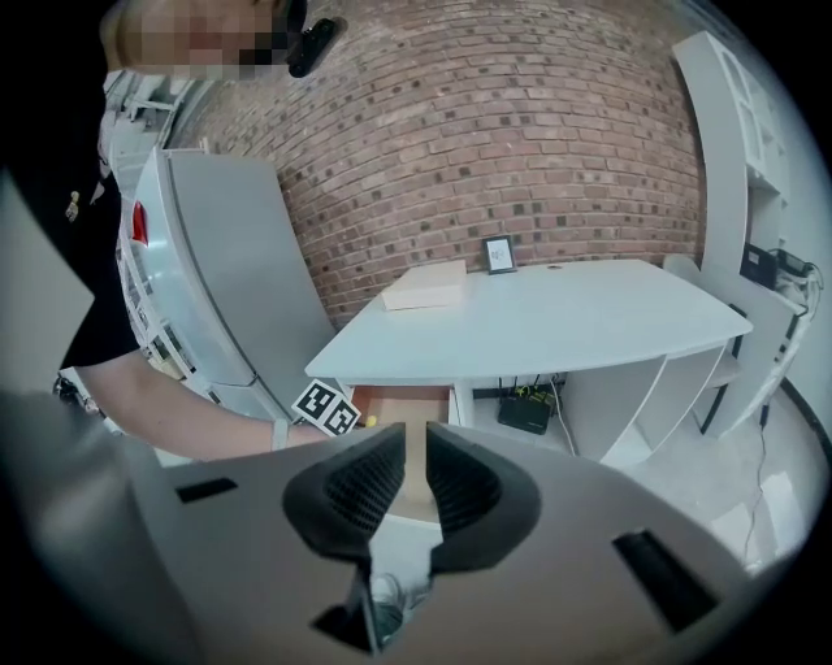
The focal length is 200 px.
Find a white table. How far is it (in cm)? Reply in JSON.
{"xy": [547, 320], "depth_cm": 38.6}
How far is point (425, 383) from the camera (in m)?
0.407
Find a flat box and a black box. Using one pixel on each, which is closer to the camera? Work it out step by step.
Flat box: pixel (423, 288), depth: about 55.6 cm
Black box: pixel (528, 413), depth: about 90.4 cm
Comparison: 55.6 < 90.4
Answer: flat box
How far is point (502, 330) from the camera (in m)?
0.396
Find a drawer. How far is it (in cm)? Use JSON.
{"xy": [398, 405], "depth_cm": 56.0}
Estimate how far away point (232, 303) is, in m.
0.507
